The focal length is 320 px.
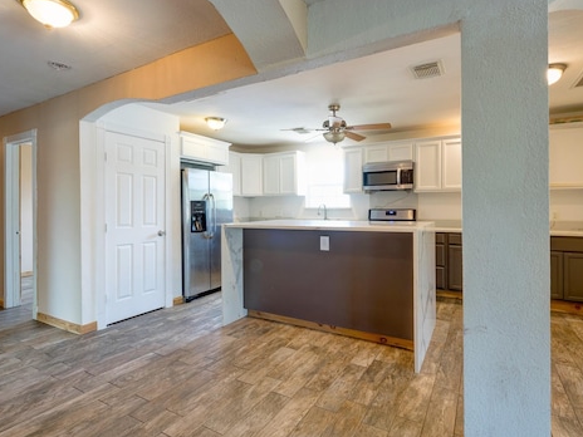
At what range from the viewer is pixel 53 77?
290 centimetres

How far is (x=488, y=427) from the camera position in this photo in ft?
4.73

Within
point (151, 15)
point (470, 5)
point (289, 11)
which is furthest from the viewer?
point (151, 15)

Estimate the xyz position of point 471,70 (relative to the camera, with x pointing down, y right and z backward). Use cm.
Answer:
(-68, 83, -140)

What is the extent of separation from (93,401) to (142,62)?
8.19 feet

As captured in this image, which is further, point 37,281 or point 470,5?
point 37,281

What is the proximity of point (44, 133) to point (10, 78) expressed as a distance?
79cm

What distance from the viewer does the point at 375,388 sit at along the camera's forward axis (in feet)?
7.23

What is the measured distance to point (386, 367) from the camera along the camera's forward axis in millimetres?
2482

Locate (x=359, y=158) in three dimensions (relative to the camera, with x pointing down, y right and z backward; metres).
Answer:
(-0.96, 1.10, -4.95)

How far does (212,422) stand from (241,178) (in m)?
4.42

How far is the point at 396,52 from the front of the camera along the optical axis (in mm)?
2341

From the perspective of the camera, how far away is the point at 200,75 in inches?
90.9

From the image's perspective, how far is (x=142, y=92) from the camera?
106 inches

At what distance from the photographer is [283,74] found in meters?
2.02

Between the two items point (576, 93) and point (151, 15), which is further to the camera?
point (576, 93)

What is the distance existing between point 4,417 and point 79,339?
1.15 m

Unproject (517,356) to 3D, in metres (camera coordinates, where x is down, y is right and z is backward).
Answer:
(0.60, 0.99, -1.37)

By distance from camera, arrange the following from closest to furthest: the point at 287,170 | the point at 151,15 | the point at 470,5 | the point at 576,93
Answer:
the point at 470,5
the point at 151,15
the point at 576,93
the point at 287,170

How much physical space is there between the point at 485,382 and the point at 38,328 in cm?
413

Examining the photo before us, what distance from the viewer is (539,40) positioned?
1.26 metres

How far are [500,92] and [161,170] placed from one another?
3679 mm
